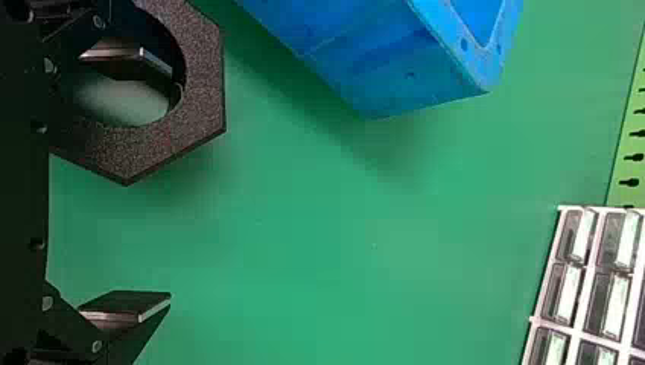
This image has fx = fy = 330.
In this image, the depth of the spot at pixel [388, 137] is roughly 28.1 cm.
The spot at pixel [536, 225] has a depth from the camera of 42.3 cm.
In camera coordinates, the spot at pixel [257, 128] has a depth of 21.7 cm.
The distance from the camera to the spot at pixel [467, 199] is 34.2 cm.
The scene depth at the spot at pixel [66, 253] is 16.1 cm.
